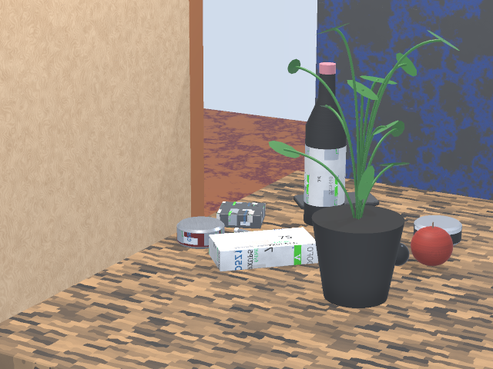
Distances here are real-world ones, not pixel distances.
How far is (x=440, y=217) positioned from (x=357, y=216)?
360 millimetres

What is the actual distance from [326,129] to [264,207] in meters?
0.205

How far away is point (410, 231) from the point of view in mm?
2001

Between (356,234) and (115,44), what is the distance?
83.9 cm

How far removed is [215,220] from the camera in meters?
1.945

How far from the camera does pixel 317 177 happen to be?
199.4 cm

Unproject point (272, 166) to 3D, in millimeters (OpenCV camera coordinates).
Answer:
(142, -100, 5975)

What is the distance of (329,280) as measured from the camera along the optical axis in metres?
1.654

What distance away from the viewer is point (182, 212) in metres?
2.547

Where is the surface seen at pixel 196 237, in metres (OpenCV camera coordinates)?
(-0.087, 0.092, 1.891)

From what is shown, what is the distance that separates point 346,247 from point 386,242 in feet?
0.198

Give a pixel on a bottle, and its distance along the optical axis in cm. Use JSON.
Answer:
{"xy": [324, 149], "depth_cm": 197.6}

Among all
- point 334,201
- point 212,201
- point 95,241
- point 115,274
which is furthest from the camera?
point 212,201

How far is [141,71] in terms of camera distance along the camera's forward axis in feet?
7.594

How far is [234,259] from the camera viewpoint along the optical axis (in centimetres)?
179.6

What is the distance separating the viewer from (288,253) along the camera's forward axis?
71.55 inches

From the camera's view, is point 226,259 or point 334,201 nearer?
point 226,259

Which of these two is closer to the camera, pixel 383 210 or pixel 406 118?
pixel 383 210
